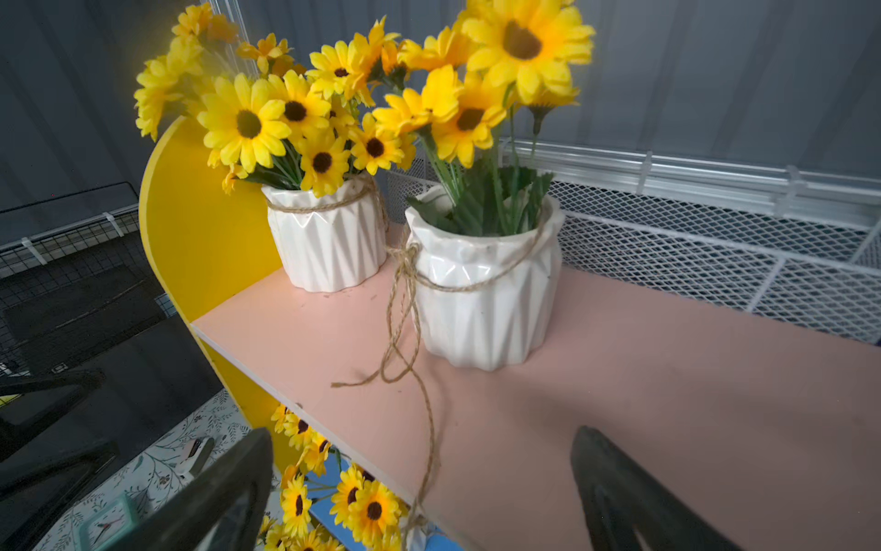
Say left or right: where is the sunflower pot at (484, 326) relative to the gripper in the picture?
Answer:
Right
Are the gripper's fingertips right or left of the twine at (405, 253) from this viewpoint?
Answer:
Right
